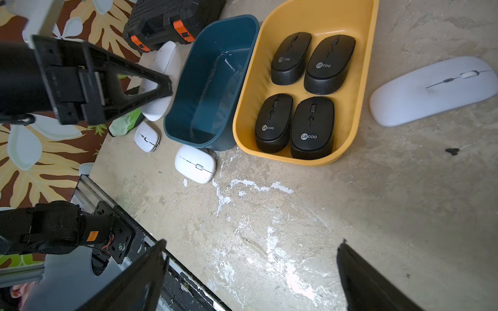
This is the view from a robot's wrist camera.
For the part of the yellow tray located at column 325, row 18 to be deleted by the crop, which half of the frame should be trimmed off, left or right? Right
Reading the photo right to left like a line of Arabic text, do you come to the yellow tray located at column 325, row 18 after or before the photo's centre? Before
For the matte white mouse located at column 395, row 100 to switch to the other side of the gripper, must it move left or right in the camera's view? Left
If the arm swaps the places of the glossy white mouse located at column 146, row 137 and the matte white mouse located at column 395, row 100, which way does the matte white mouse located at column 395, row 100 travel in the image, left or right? Left
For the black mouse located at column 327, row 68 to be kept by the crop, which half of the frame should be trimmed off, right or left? Left
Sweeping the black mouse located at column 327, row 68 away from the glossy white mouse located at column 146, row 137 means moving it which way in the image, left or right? Right
